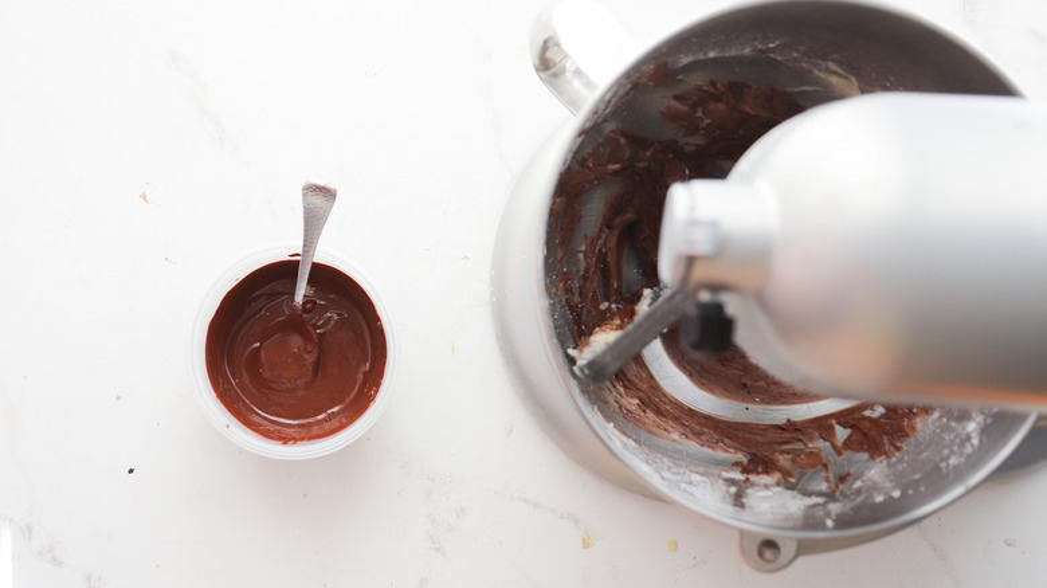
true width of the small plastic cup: 10.3 cm
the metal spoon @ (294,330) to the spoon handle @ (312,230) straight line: 6.8 cm
